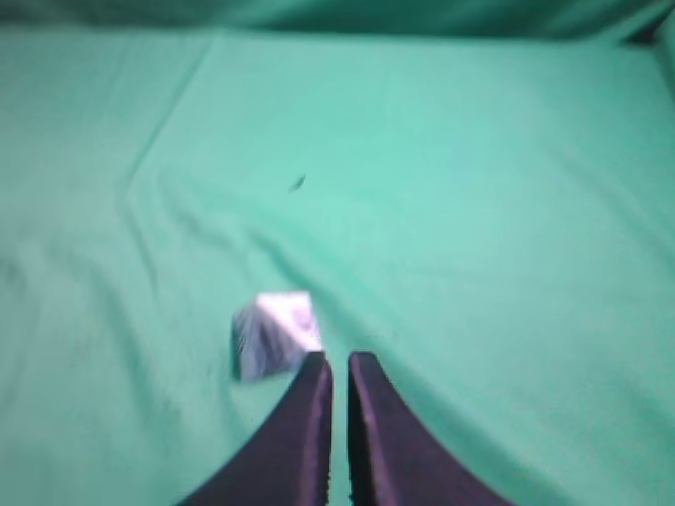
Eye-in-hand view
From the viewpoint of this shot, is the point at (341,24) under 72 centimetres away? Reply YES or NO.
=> YES
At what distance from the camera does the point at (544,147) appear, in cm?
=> Estimated at 44.9 centimetres.
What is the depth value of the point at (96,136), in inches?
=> I'd say 19.5 inches.
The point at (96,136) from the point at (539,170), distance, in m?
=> Estimated: 0.405 metres.
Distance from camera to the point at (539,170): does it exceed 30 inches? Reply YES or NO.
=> NO
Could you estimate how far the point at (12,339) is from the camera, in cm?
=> The point at (12,339) sits about 37.7 centimetres away.
